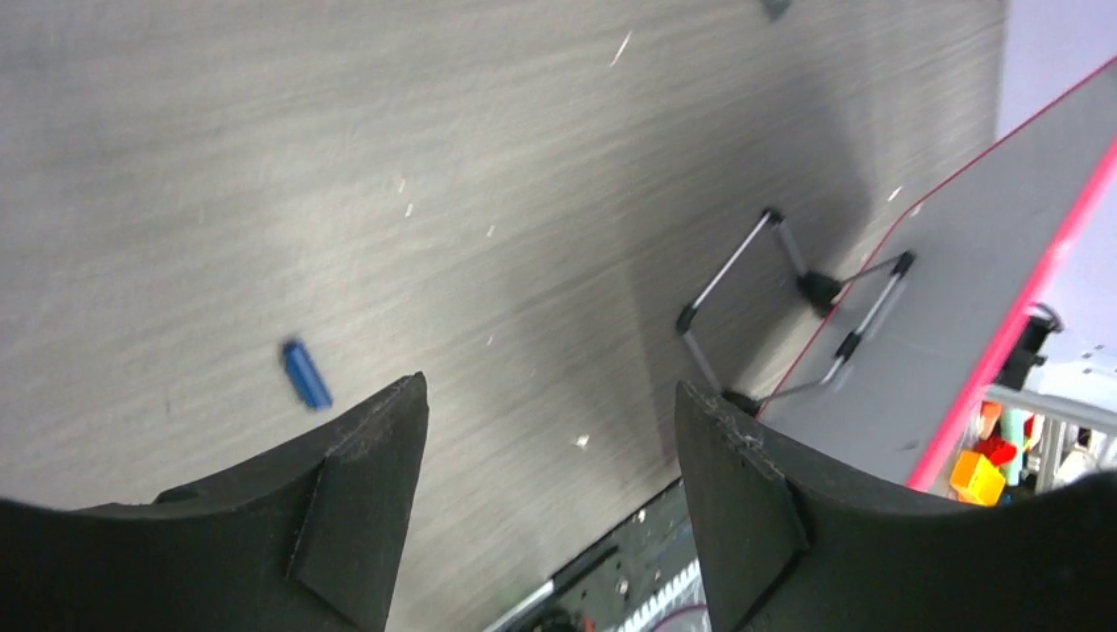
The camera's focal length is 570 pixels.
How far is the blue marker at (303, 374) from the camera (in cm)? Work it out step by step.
True span: about 4.2 cm
Opposite edges: (287, 343), (321, 408)
Apparent span = sqrt((321 - 287)^2 + (408 - 343)^2) = 73 px
Distance = focal length * true span / apparent span = 570 * 4.2 / 73 = 32.8 cm
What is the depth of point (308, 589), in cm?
7.9
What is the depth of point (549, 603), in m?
0.464
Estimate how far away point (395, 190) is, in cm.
32.6
